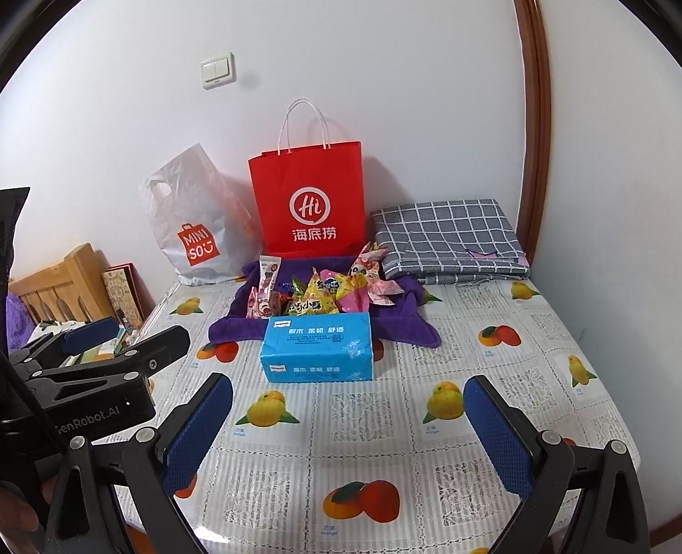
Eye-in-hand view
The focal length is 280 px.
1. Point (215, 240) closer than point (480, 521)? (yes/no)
no
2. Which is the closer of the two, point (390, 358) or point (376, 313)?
point (390, 358)
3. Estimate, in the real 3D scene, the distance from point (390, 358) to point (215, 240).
about 17.4 in
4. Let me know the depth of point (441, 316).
about 18.9 in
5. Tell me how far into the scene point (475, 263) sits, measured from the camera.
about 21.1 in
